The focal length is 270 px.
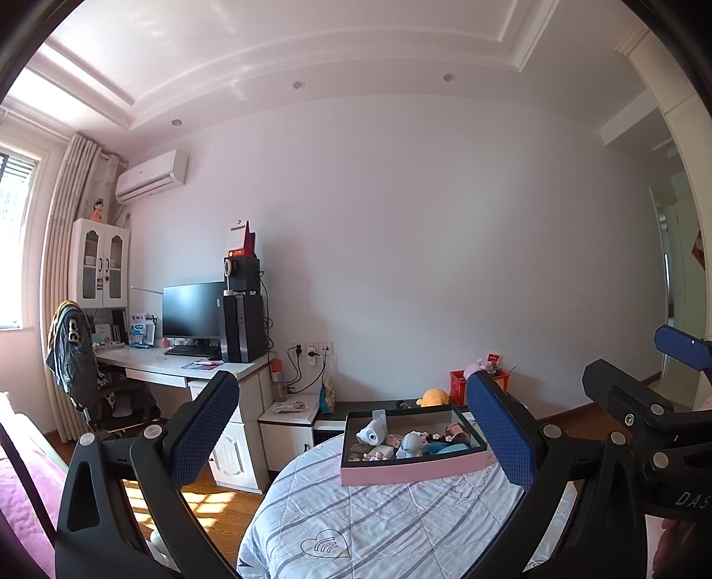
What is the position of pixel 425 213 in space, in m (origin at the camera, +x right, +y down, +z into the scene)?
(0.485, -0.515, 1.670)

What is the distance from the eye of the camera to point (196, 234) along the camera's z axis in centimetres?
179.4

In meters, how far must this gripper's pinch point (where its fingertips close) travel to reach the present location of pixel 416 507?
0.397

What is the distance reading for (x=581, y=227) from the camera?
156.5 centimetres

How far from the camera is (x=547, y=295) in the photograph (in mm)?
1578

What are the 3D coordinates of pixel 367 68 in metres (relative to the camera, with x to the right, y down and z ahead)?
(0.117, -1.540, 1.407)

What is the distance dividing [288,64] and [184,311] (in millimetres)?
1801

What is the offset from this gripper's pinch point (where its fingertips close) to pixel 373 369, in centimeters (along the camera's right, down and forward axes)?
(14.4, 43.3, 151.9)

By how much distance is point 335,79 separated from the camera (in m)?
1.522

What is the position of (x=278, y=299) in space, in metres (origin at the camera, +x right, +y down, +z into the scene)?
(-0.458, 0.040, 1.710)

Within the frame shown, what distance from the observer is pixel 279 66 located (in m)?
1.314

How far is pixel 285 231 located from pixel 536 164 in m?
1.985

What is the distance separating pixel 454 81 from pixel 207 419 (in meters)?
2.289

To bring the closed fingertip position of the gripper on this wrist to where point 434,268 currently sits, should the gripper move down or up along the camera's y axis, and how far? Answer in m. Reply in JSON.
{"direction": "up", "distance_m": 0.190}

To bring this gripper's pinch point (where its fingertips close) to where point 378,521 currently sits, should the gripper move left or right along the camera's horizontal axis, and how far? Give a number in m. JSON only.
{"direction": "right", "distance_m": 0.044}

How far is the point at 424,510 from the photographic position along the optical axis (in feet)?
1.082

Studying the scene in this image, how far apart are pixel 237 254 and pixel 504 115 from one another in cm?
228.6

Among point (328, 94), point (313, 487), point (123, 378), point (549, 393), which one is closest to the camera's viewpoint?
point (313, 487)

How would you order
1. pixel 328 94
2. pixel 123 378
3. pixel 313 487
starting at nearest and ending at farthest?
pixel 313 487 < pixel 123 378 < pixel 328 94

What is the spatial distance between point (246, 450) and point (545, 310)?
2064 mm

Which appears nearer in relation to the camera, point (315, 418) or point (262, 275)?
point (315, 418)

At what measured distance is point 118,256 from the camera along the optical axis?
175.6 cm

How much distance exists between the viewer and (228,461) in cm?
115.9

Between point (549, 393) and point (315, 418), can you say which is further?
point (549, 393)

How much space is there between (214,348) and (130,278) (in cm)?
119.7

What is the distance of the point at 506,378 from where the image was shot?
4.498ft

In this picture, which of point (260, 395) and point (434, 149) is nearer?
point (260, 395)
